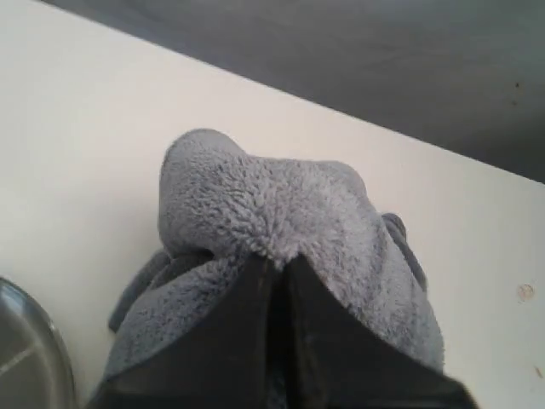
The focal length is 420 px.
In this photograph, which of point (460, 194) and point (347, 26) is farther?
point (347, 26)

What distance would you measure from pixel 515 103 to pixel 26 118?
2.499ft

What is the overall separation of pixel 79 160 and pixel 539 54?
69.5 cm

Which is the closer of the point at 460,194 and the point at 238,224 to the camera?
the point at 238,224

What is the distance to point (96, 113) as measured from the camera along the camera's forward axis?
1.580 ft

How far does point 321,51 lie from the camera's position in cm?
81.9

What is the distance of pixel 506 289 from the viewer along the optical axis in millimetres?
411

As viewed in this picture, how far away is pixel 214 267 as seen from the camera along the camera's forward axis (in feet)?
0.393

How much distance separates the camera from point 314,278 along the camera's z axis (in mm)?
99

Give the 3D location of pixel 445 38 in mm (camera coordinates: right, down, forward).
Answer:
(292, -249, 710)

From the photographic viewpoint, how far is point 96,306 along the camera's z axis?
369 millimetres

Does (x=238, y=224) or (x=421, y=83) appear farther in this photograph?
(x=421, y=83)

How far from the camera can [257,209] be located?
0.402 feet

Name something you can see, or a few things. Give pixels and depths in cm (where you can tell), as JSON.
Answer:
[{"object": "plate", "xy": [25, 342], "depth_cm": 34.0}, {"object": "fleecy towel", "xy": [255, 195]}]

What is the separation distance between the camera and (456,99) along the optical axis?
0.787 meters

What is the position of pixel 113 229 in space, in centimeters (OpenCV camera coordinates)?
(-15.4, 4.1, 41.0)

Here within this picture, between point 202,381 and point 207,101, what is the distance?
47.3 cm

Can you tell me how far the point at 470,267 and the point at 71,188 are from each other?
0.409 m
